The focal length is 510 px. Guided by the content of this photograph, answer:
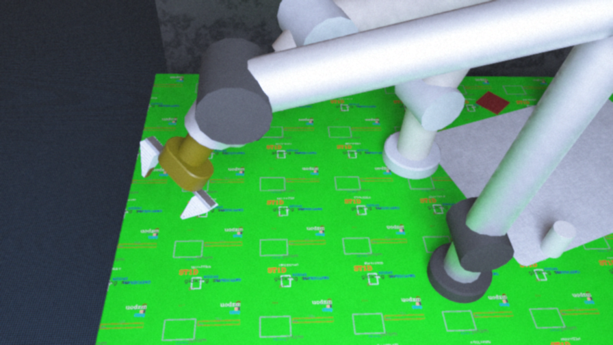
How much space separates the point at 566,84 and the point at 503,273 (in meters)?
0.480

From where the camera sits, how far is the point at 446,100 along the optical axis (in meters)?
1.000

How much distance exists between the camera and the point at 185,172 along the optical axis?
677 millimetres

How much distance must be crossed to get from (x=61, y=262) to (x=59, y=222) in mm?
203

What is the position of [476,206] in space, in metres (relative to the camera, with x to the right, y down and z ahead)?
(0.275, 0.055, 0.829)

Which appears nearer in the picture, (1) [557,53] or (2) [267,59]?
(2) [267,59]

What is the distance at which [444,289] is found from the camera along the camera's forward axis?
93.6cm

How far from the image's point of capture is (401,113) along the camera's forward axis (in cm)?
130.4

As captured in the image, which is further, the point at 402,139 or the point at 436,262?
the point at 402,139

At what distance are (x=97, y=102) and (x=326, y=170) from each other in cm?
186.0

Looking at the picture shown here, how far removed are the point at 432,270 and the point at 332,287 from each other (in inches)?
7.39

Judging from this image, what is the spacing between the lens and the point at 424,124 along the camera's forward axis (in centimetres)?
102.9

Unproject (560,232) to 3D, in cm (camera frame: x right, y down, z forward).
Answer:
(48.9, 11.5, 98.7)

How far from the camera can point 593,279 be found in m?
1.000

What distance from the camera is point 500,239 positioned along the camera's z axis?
826 millimetres

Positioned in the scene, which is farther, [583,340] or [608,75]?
[583,340]

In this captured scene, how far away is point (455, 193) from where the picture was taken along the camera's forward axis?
1131 mm
